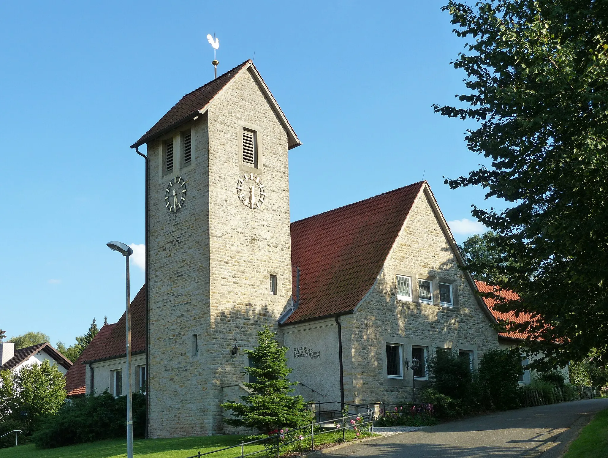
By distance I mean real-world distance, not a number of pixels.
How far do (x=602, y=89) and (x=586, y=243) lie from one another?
3191 mm

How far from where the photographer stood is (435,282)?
90.3 ft

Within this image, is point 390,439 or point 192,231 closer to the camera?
point 390,439

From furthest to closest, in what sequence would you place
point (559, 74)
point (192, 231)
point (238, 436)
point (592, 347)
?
point (192, 231)
point (238, 436)
point (592, 347)
point (559, 74)

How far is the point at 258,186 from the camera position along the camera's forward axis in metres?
27.2

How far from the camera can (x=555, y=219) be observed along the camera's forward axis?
14797 mm

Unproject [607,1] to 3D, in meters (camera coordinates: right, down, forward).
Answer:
(5.92, -4.43, 13.75)

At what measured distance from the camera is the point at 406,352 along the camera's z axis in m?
25.3

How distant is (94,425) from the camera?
90.9 feet

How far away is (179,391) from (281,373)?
709cm

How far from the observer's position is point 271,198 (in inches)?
1086

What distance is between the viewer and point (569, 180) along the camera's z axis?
47.6 ft

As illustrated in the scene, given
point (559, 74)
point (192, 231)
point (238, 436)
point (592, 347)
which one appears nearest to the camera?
point (559, 74)

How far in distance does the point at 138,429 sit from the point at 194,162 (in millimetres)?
10430

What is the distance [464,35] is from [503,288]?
6607mm

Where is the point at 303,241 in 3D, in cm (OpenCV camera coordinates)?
(-3, 56, 3127)

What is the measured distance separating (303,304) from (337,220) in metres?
5.19

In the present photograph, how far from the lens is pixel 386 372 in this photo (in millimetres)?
24250

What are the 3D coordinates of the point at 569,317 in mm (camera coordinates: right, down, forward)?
(5947, 1976, 15773)

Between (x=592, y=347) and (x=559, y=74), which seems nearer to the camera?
(x=559, y=74)

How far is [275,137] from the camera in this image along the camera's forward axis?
28.5 meters

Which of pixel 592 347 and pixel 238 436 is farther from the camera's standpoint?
pixel 238 436

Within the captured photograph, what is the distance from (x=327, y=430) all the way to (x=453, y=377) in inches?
244
